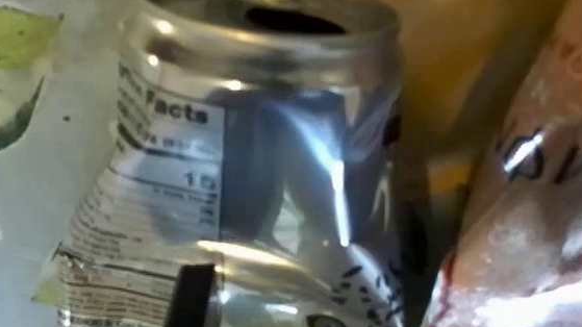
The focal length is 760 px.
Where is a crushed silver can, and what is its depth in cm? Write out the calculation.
Position in the image: (244, 182)
Endpoints: (104, 169), (395, 232)
Size in pixels = √((395 - 104)² + (232 - 169)²) = 298 px
Actual size ≈ 6.4 cm
Depth = focal length · actual size / size in pixels = 760 · 6.4 / 298 = 16.3 cm
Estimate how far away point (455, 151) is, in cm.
19.0
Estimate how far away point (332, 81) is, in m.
0.141
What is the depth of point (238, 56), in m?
0.138
